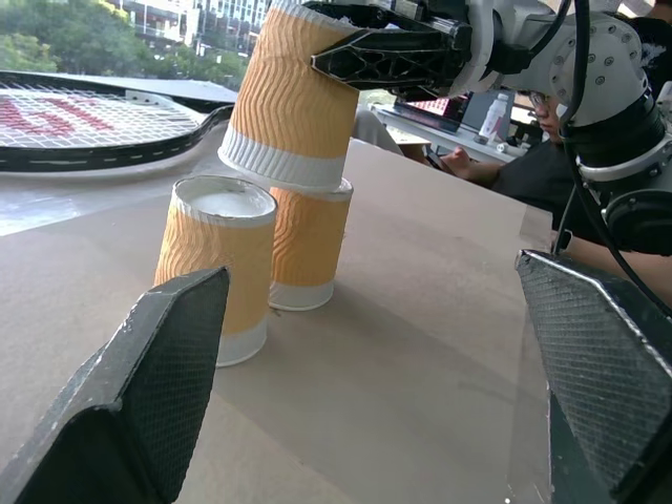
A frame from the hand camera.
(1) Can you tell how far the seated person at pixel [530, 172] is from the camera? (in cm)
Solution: about 98.6 cm
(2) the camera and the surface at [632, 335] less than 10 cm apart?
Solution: yes
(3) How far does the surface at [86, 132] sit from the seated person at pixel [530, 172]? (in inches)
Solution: about 36.2 in
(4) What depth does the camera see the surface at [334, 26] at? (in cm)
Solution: about 20.7 cm
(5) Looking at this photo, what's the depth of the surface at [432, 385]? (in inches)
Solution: about 10.2 in
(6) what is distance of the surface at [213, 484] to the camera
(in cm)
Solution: about 17.0 cm
